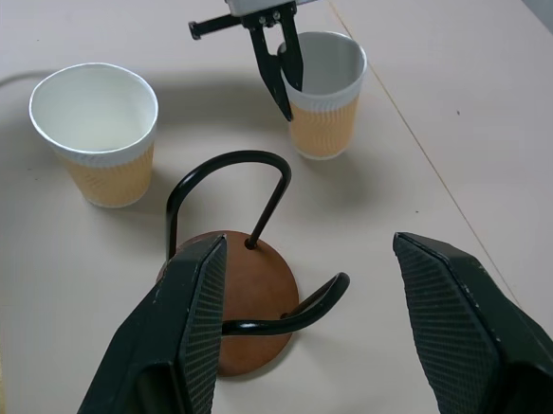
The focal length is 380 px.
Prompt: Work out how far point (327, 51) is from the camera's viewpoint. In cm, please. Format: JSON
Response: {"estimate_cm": 31.8}

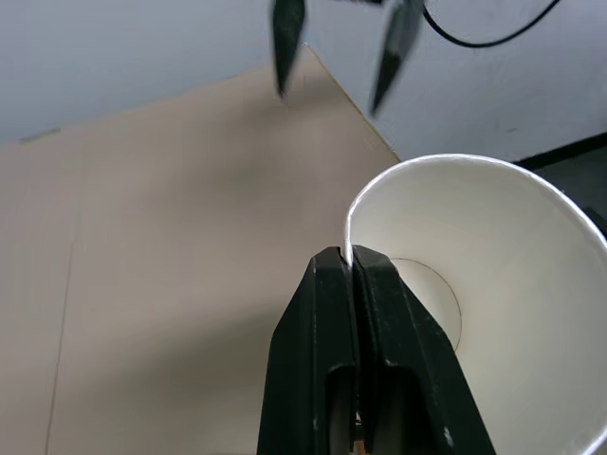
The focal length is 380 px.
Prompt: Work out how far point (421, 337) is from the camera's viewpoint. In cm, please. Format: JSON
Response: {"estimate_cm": 6.3}

